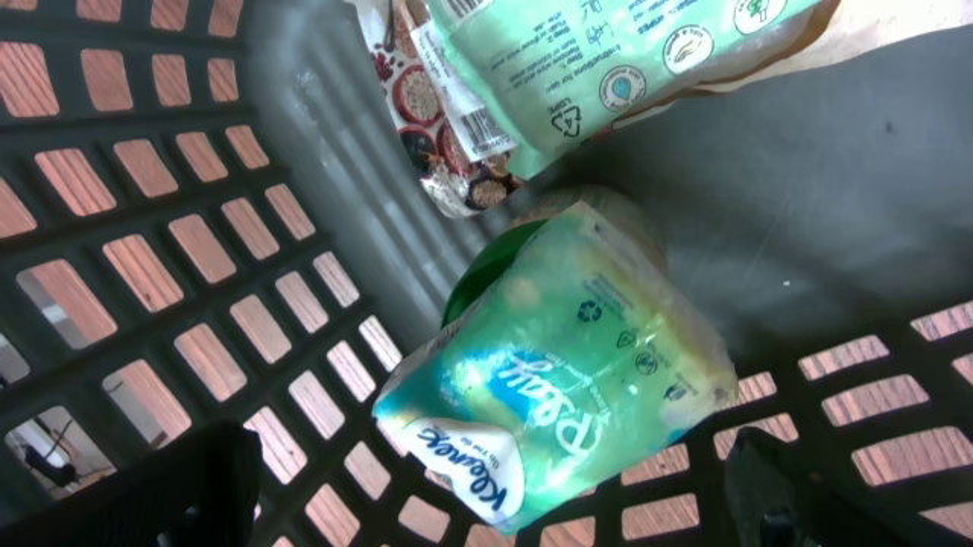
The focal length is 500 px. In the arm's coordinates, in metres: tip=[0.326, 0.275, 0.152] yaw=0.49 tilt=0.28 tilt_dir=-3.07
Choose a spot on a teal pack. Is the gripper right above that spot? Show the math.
Teal pack: pixel (575, 371)
Spot straight below the gripper: (504, 398)
Gap right in the image ≈ 0.015 m
Gap up in the image ≈ 0.009 m
Image right, in the arm's axes = (cos(yaw), sin(yaw)) = (cos(0.49), sin(0.49)) = (0.882, 0.471)
Image up, in the arm's axes = (-sin(yaw), cos(yaw)) = (-0.471, 0.882)
Move = gap right × image right + gap up × image up = 0.015 × (0.882, 0.471) + 0.009 × (-0.471, 0.882) = (0.009, 0.015) m
Goal = tip + move = (0.326, 0.275) + (0.009, 0.015) = (0.335, 0.290) m
Distance to move = √(0.009² + 0.015²) = 0.017 m
Lined up (within 0.02 m)? 0.017 < 0.02, so yes
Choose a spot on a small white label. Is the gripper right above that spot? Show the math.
Small white label: pixel (484, 142)
Spot straight below the gripper: (504, 398)
Gap right in the image ≈ -0.028 m
Gap up in the image ≈ 0.049 m
Image right, in the arm's axes = (cos(yaw), sin(yaw)) = (cos(0.49), sin(0.49)) = (0.882, 0.471)
Image up, in the arm's axes = (-sin(yaw), cos(yaw)) = (-0.471, 0.882)
Move = gap right × image right + gap up × image up = -0.028 × (0.882, 0.471) + 0.049 × (-0.471, 0.882) = (-0.048, 0.030) m
Goal = tip + move = (0.326, 0.275) + (-0.048, 0.030) = (0.278, 0.305) m
Distance to move = √((-0.048)² + 0.030²) = 0.057 m
Lined up (within 0.02 m)? 0.057 ≥ 0.02, so no
